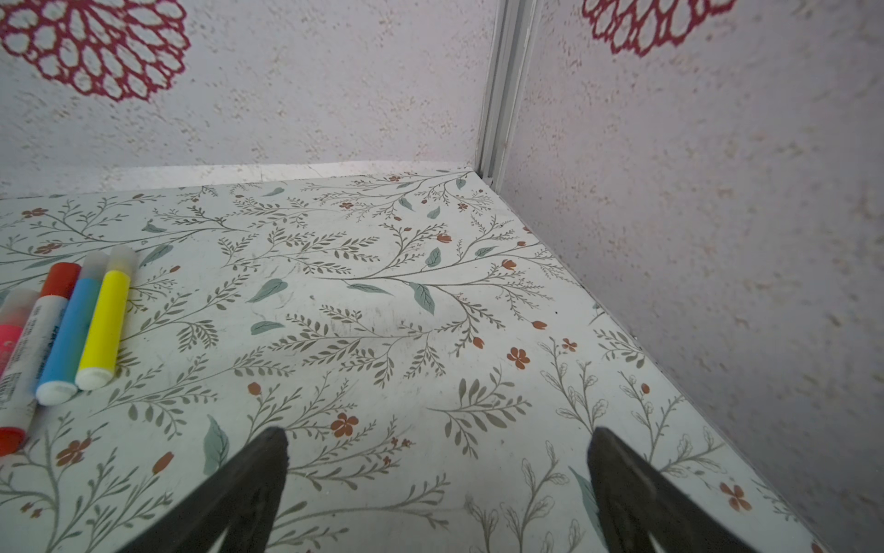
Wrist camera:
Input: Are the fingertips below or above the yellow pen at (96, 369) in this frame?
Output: The fingertips appear below the yellow pen at (96, 369) in the frame.
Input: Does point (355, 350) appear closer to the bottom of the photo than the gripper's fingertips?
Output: No.
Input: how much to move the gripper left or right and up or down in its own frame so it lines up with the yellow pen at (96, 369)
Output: The sideways and vertical offset from the gripper's axis to the yellow pen at (96, 369) is 20.4 cm left and 4.6 cm down.
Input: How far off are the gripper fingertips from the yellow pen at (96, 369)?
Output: Measured from the fingertips, the yellow pen at (96, 369) is 22.4 cm away.
